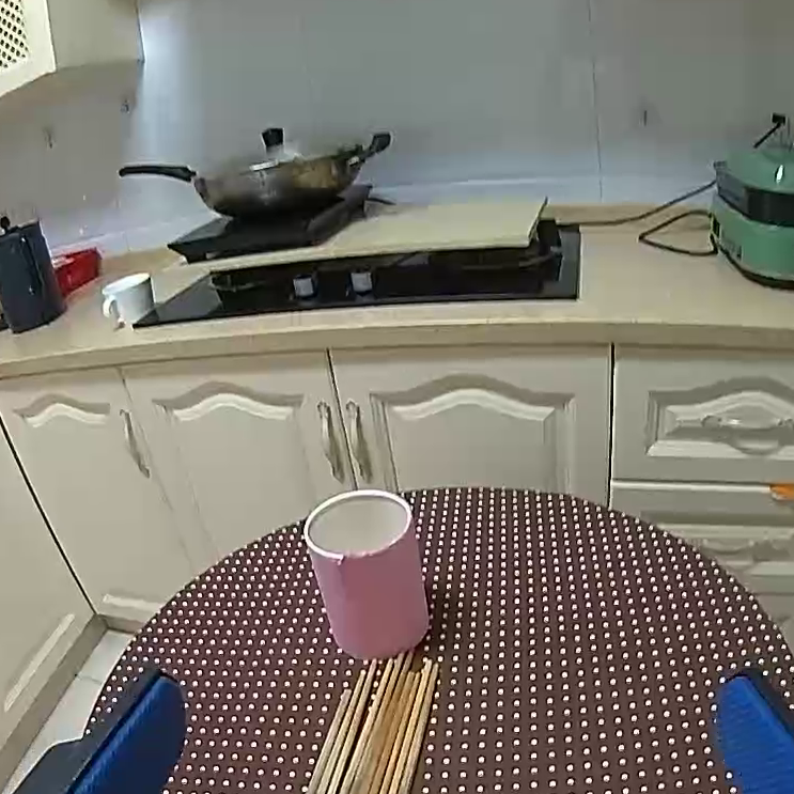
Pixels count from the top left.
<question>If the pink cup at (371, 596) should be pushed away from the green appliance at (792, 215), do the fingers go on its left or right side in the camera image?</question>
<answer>right</answer>
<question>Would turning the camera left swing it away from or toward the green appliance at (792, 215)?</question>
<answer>away from</answer>
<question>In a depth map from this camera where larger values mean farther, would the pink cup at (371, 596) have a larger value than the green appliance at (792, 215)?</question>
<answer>no</answer>
